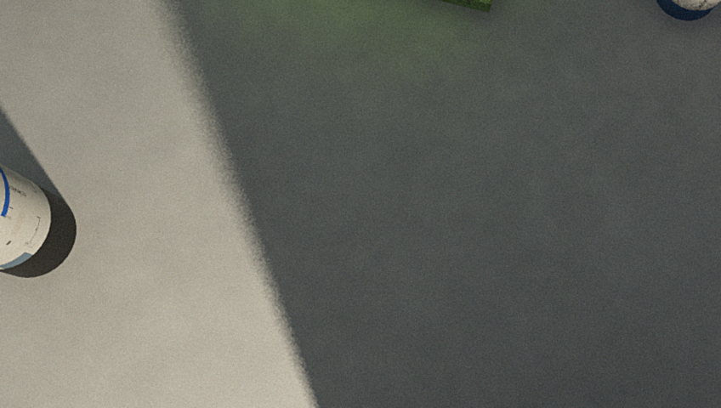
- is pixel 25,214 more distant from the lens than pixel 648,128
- no
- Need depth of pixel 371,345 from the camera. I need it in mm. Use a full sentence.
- Pixel 371,345 sits 455 mm from the camera.
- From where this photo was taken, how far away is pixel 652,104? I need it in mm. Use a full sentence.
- In this image, the depth of pixel 652,104 is roughly 492 mm.
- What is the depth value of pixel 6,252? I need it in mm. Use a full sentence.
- The depth of pixel 6,252 is 405 mm.
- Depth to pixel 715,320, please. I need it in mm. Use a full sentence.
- Pixel 715,320 sits 456 mm from the camera.
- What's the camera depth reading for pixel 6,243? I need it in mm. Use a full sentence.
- The depth of pixel 6,243 is 398 mm.
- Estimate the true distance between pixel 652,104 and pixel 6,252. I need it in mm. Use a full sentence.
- Measured point to point, pixel 652,104 and pixel 6,252 are 430 mm apart.
